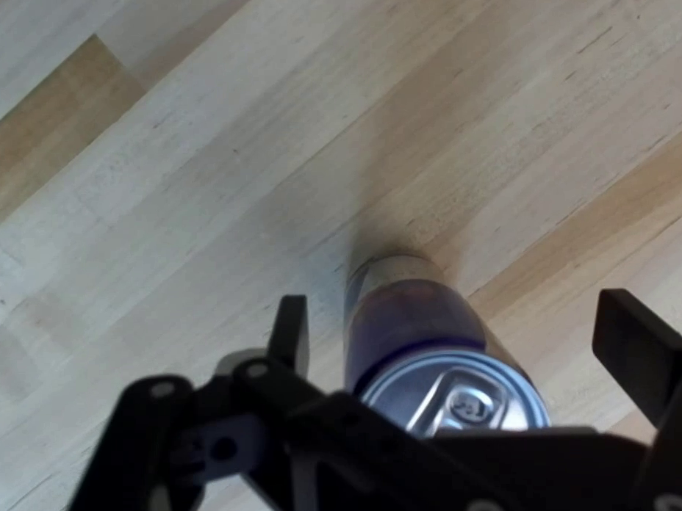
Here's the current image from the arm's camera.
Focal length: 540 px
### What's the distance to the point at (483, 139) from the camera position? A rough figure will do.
25 centimeters from the camera.

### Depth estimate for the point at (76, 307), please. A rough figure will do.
Close to 27 centimeters.

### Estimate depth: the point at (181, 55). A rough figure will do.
24 centimeters or so.

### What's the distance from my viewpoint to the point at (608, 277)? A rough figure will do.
Roughly 26 centimeters.

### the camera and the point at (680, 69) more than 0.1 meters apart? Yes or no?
Yes

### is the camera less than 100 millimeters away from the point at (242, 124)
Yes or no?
No

